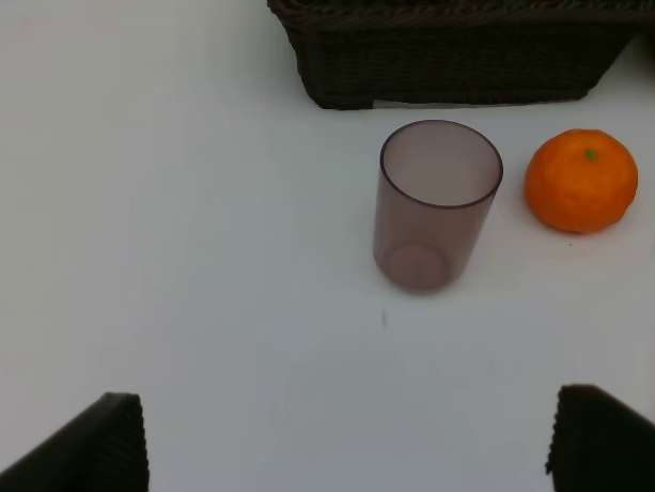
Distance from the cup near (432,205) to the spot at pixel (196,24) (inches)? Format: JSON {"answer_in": 13.5}
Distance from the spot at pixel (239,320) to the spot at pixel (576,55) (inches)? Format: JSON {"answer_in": 12.3}
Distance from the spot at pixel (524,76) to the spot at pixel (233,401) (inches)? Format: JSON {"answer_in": 12.8}
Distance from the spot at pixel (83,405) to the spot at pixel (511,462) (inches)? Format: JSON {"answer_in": 9.8}
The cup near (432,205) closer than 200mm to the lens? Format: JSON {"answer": false}
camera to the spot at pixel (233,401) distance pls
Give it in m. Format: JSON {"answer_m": 0.388}
